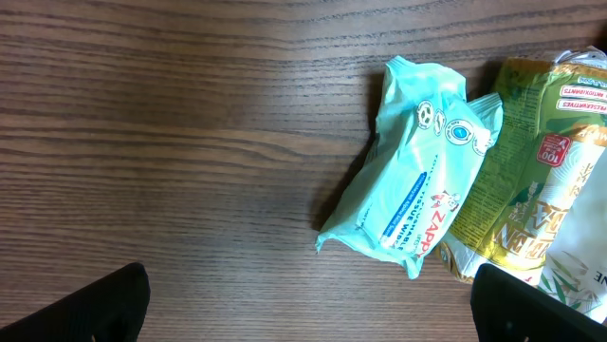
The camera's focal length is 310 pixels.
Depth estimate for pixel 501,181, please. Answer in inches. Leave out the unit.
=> 6.9
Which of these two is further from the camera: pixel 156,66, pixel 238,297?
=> pixel 238,297
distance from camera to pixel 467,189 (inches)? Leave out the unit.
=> 6.8
